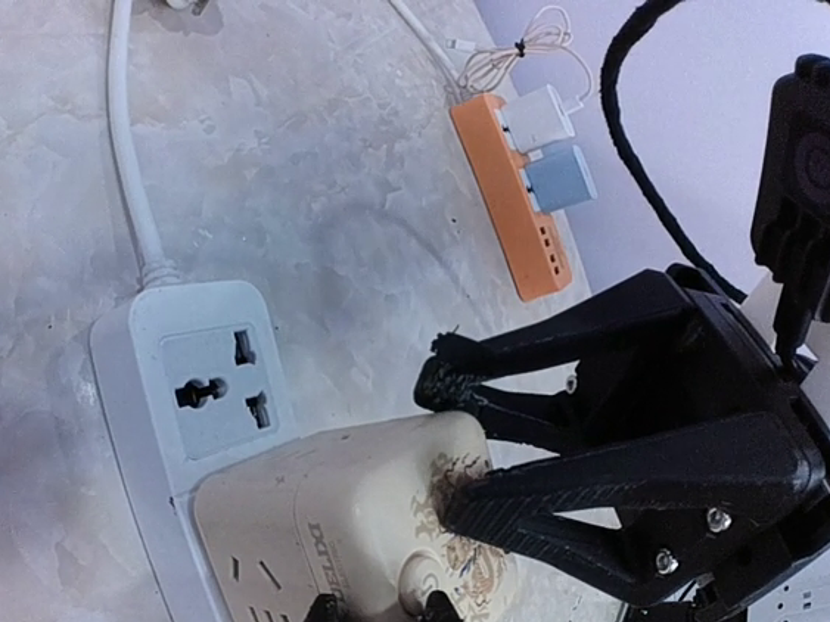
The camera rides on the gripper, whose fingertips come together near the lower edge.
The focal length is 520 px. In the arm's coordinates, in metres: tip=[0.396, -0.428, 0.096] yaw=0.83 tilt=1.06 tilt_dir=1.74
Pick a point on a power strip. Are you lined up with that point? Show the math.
Power strip: pixel (186, 357)
Going straight down, the gripper lands at: (379, 612)
Offset right in the picture ≈ -0.016 m
Offset up in the picture ≈ 0.061 m
Picture right, in the arm's axes = (cos(yaw), sin(yaw)) = (cos(0.83), sin(0.83)) = (0.675, 0.738)
Picture up, in the arm's axes = (-sin(yaw), cos(yaw)) = (-0.738, 0.675)
Move = offset right × picture right + offset up × picture up = -0.016 × (0.675, 0.738) + 0.061 × (-0.738, 0.675) = (-0.056, 0.029) m
Goal = tip + move = (0.396, -0.428) + (-0.056, 0.029) = (0.340, -0.399) m
Length of the move = √((-0.056)² + 0.029²) = 0.063 m
Lined up (within 0.02 m)? 0.063 ≥ 0.02, so no
